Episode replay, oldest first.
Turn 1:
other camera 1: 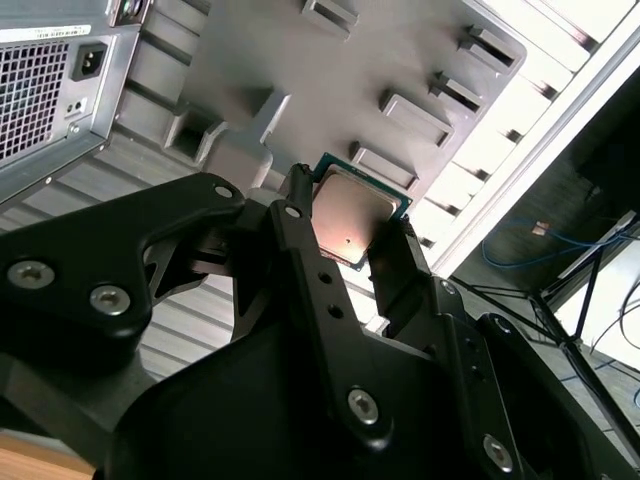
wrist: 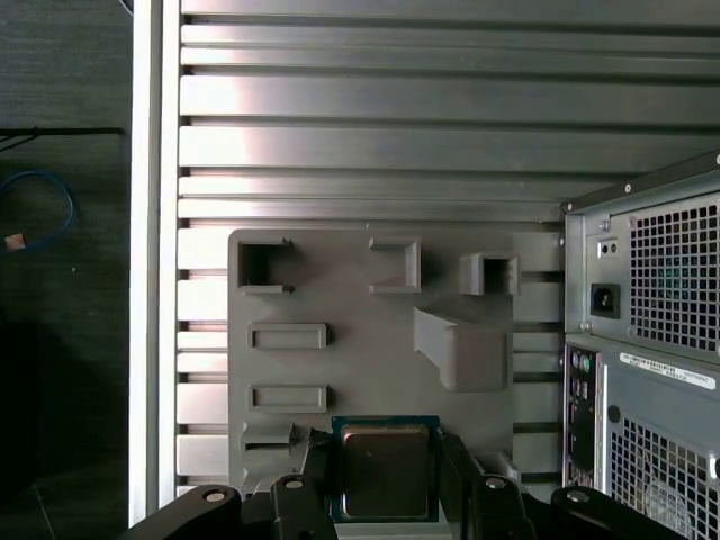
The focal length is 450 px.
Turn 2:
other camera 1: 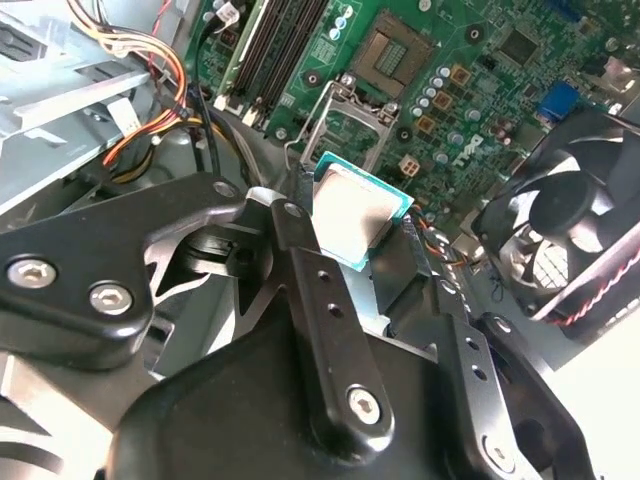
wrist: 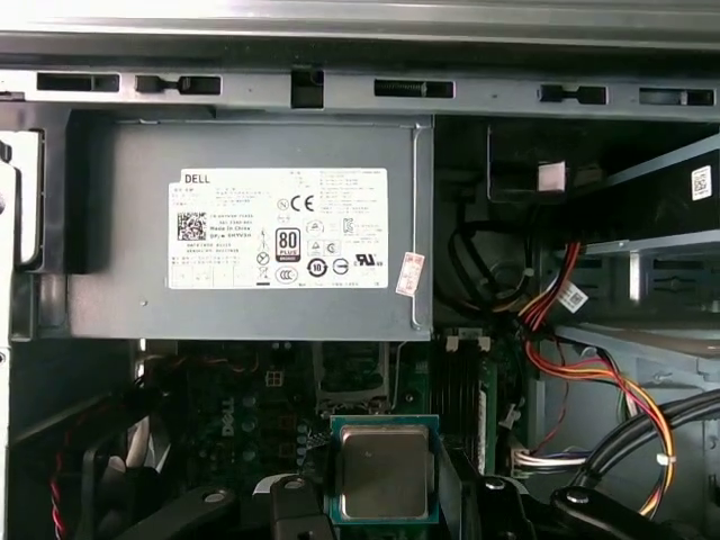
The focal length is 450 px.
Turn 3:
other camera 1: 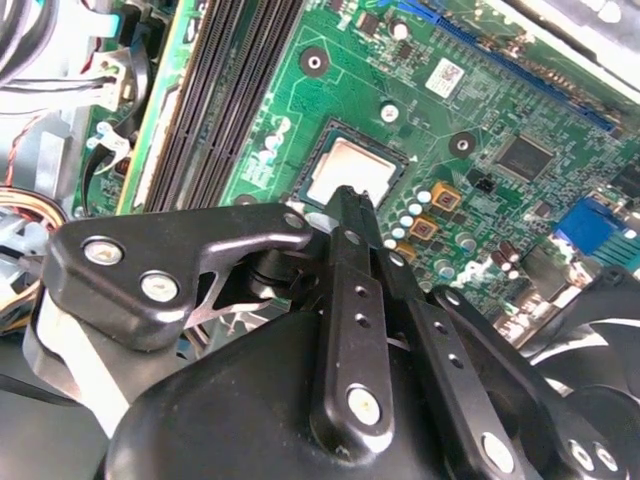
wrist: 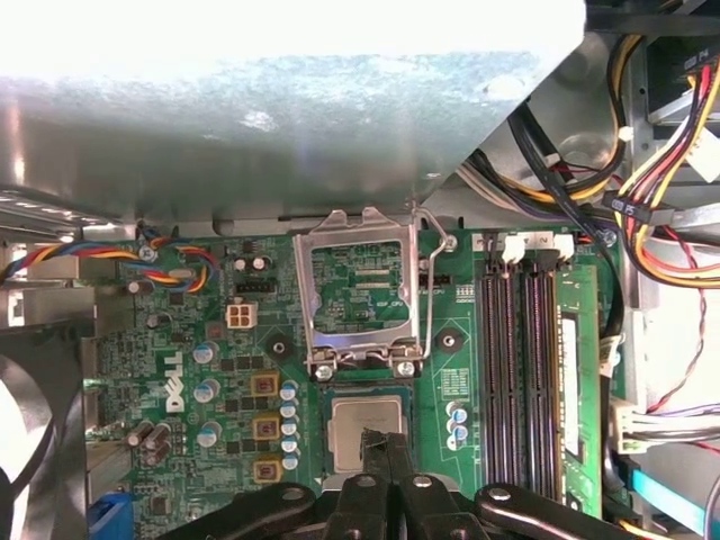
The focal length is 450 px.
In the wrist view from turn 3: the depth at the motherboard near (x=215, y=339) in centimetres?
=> 19.5
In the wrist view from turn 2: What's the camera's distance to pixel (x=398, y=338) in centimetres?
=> 15.9
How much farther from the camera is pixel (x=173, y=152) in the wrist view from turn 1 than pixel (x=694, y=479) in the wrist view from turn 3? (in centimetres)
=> 12.4
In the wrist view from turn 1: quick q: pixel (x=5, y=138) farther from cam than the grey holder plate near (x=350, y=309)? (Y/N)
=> Y
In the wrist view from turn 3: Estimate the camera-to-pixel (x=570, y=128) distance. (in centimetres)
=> 21.4
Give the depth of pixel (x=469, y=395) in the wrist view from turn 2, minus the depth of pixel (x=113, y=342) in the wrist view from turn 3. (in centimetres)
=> 10.1
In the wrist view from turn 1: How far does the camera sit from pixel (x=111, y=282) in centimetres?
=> 118.6
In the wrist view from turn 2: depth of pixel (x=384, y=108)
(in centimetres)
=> 15.0
